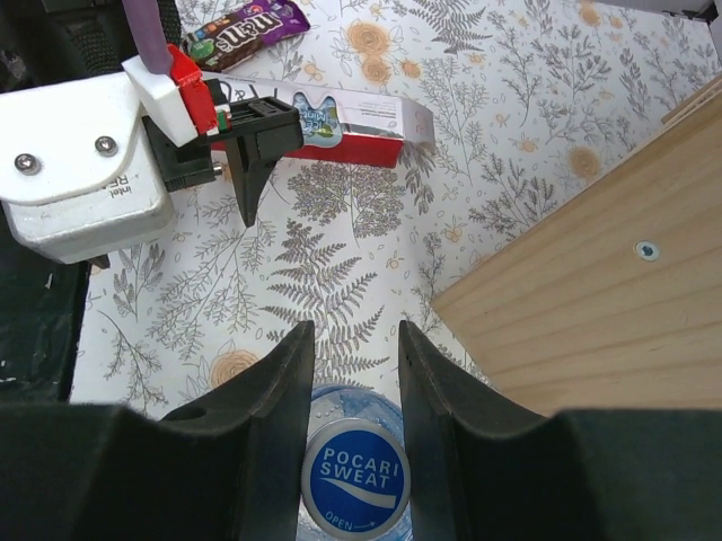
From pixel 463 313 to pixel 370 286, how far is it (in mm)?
81

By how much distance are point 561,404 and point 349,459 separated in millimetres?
257

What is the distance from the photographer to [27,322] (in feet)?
1.050

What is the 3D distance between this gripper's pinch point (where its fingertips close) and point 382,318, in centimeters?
22.5

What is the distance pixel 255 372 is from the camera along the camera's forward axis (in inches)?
3.82

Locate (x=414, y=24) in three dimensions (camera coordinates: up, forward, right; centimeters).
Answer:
(27.7, 48.5, 5.9)

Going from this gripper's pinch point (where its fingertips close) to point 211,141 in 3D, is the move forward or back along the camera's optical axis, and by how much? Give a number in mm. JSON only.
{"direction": "forward", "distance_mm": 36}

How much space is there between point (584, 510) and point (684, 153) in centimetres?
16.9

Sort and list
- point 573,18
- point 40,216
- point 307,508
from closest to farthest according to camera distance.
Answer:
point 307,508, point 40,216, point 573,18

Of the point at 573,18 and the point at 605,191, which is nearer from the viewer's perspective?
the point at 605,191

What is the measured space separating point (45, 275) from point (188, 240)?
4.20 inches

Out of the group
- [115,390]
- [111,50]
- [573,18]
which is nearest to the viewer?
[111,50]

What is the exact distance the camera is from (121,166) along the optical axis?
125 mm

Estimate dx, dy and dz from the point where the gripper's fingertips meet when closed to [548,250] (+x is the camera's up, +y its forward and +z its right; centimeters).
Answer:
(3.2, 8.5, 10.1)

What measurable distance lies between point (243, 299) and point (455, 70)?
0.333 metres

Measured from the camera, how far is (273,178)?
0.392 metres

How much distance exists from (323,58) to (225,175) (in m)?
0.166

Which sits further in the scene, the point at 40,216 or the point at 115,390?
the point at 115,390

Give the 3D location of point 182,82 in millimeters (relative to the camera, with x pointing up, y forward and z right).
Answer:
(50, 113, -46)

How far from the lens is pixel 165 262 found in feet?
1.149

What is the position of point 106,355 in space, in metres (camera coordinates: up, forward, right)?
(-0.059, 0.320, -0.186)

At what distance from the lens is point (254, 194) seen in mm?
265

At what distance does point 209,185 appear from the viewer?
1.234 feet

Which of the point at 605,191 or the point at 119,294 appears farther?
the point at 119,294

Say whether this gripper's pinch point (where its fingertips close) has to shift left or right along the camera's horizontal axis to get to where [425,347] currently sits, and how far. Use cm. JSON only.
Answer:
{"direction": "right", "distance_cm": 1.8}

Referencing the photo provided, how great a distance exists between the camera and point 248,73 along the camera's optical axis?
0.420m

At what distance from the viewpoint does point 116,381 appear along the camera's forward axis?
317 mm
